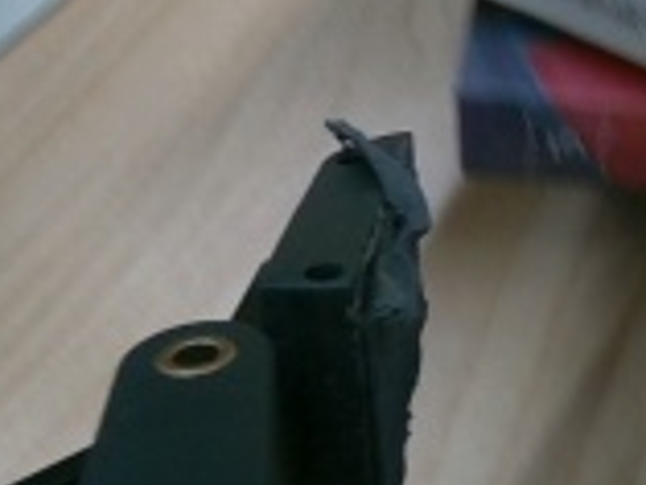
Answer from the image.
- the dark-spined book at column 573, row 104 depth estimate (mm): 94
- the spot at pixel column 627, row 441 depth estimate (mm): 128
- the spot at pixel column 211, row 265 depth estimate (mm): 160
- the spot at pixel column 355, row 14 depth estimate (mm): 184
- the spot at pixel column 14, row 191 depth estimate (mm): 177
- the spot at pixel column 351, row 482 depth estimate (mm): 77
